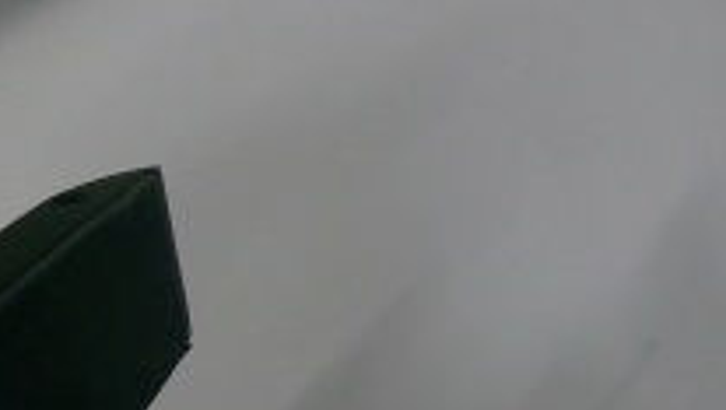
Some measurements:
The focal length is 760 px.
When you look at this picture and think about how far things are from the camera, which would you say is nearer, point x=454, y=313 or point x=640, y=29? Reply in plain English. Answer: Of point x=640, y=29 and point x=454, y=313, the one nearer the lens is point x=454, y=313.
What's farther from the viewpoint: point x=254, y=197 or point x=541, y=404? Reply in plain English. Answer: Ranking point x=254, y=197 and point x=541, y=404 by depth, the farther comes out as point x=254, y=197.
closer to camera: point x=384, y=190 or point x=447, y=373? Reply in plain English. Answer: The nearer to the camera, of point x=384, y=190 and point x=447, y=373, is point x=447, y=373.
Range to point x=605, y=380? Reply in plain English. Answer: The depth of point x=605, y=380 is 12.5cm.
